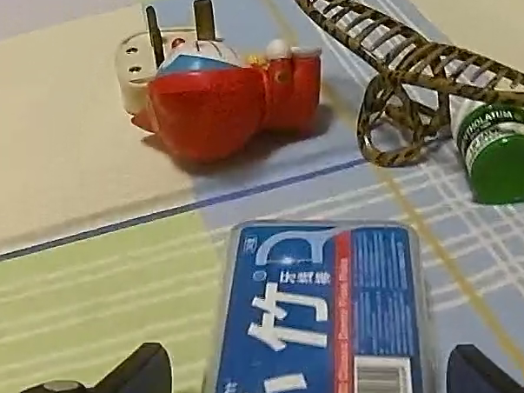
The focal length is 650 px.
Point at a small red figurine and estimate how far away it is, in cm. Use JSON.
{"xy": [208, 99], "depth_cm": 22.4}
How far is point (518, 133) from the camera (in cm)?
21.8
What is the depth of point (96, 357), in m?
0.187
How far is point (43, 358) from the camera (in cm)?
18.6
